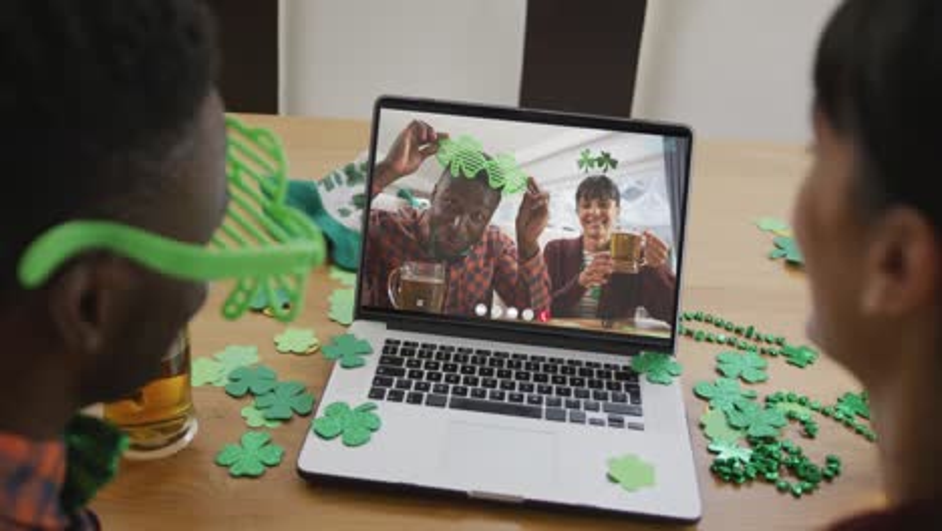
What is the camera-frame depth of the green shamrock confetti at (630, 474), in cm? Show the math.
Edges: (606, 473), (655, 473)
True size parallel to the image plane ≈ 4.0 cm
Size in the image = 655 - 606 = 49 px
Focal length ≈ 930 px
Distance = focal length · true size / size in the image = 930 · 4.0 / 49 = 75.9 cm
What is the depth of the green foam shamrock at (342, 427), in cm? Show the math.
Edges: (312, 423), (381, 424)
True size parallel to the image plane ≈ 5.8 cm
Size in the image = √((381 - 312)² + (424 - 423)²) = 69 px
Distance = focal length · true size / size in the image = 930 · 5.8 / 69 = 78.2 cm
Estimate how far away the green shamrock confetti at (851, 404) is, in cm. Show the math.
Edges: (836, 405), (868, 405)
True size parallel to the image plane ≈ 3.1 cm
Size in the image = 868 - 836 = 32 px
Distance = focal length · true size / size in the image = 930 · 3.1 / 32 = 90.1 cm
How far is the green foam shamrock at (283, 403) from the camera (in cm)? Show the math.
Edges: (256, 408), (311, 393)
True size parallel to the image plane ≈ 5.1 cm
Size in the image = √((311 - 256)² + (408 - 393)²) = 57 px
Distance = focal length · true size / size in the image = 930 · 5.1 / 57 = 83.2 cm
